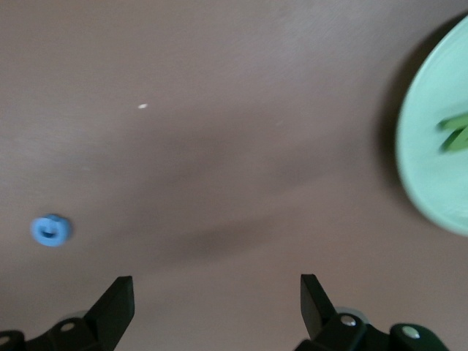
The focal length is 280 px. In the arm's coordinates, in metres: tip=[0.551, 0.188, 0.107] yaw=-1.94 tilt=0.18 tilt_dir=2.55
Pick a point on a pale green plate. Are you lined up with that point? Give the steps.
Pale green plate: at (433, 173)
Going straight down, the gripper lands at: (227, 206)
Gap right in the image ≈ 0.187 m
Gap up in the image ≈ 0.032 m
Image right, in the arm's axes = (cos(yaw), sin(yaw)) = (cos(-1.94), sin(-1.94)) = (-0.361, -0.933)
Image up, in the arm's axes = (-sin(yaw), cos(yaw)) = (0.933, -0.361)
Move = gap right · image right + gap up · image up = 0.187 · (-0.361, -0.933) + 0.032 · (0.933, -0.361) = (-0.038, -0.186) m
New position = tip + move = (0.551, 0.188) + (-0.038, -0.186) = (0.513, 0.002) m
Distance to move = √((-0.038)² + (-0.186)²) = 0.190 m
Lined up (within 0.02 m)? 0.190 ≥ 0.02, so no
